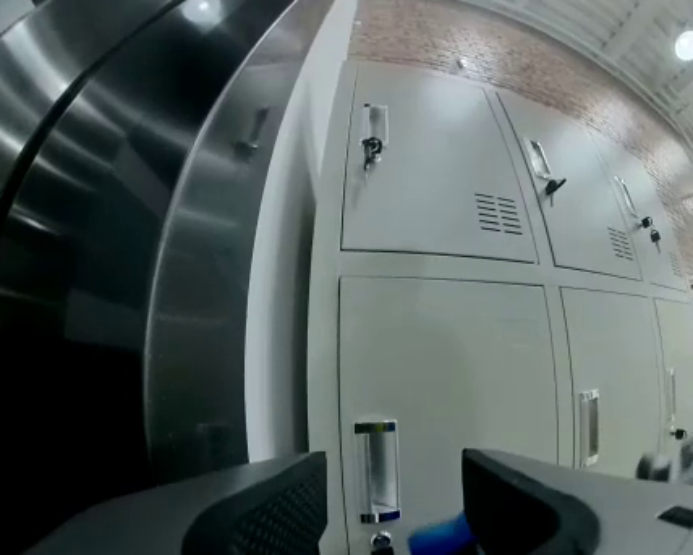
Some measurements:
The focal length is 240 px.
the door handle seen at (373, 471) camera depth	18.5 cm
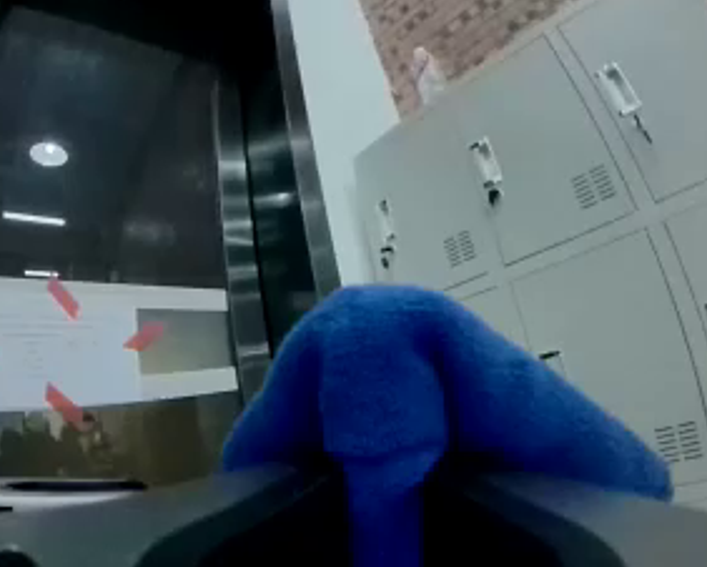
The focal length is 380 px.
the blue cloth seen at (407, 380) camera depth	8.9 cm
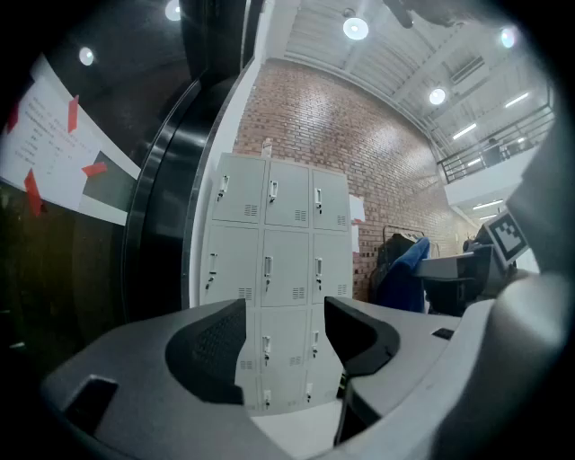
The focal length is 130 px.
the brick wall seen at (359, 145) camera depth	165.7 cm
